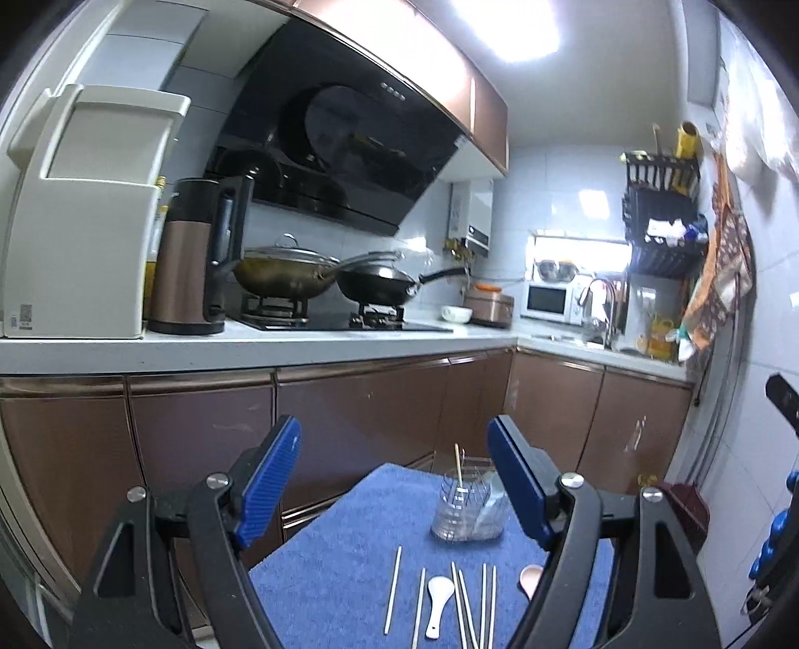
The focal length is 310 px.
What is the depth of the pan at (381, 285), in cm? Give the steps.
Actual size: about 12.0 cm
Edges: (401, 305), (402, 271)
Apparent size = sqrt((402 - 401)^2 + (305 - 271)^2) = 34 px
Distance = focal length * actual size / apparent size = 310 * 12.0 / 34 = 109.4 cm
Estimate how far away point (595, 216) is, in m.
1.537
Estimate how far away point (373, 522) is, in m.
0.521
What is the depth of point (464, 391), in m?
1.043
